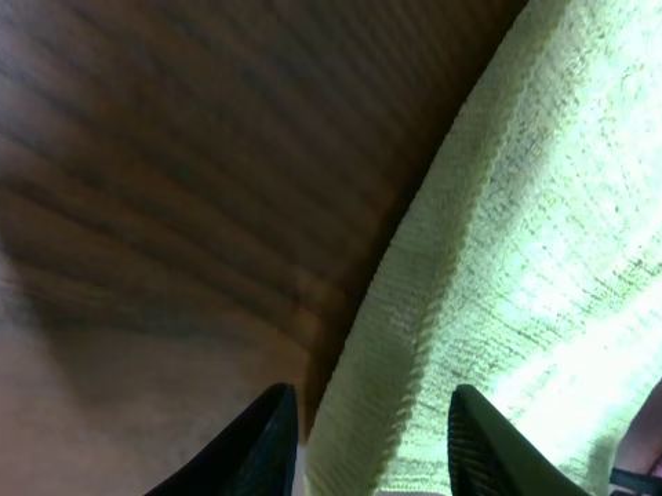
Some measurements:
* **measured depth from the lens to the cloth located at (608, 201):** 15.9 centimeters
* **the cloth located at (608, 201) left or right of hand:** right
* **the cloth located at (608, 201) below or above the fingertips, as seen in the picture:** above
